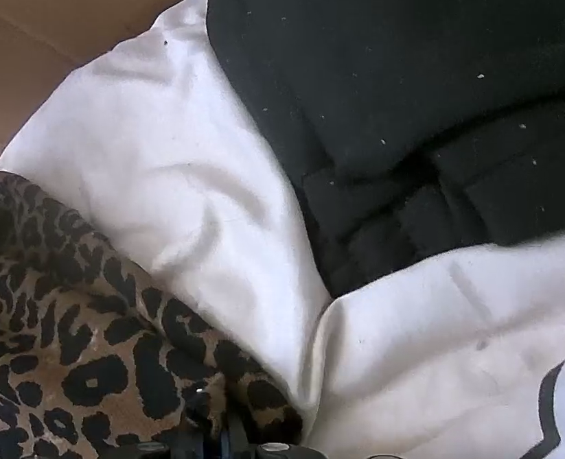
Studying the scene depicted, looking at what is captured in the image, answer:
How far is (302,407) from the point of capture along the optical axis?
0.150m

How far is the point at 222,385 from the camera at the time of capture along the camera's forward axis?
6.27 inches

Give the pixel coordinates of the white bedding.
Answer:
(164, 147)

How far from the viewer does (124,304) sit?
0.663 ft

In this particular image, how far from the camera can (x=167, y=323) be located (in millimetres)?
186

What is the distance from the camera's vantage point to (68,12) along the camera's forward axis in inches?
13.33

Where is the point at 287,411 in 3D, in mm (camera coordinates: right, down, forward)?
(2, 56, 150)

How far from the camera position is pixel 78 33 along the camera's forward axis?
36.0 centimetres

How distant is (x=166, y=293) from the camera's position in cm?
19.6

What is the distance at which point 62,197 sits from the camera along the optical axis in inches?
11.51
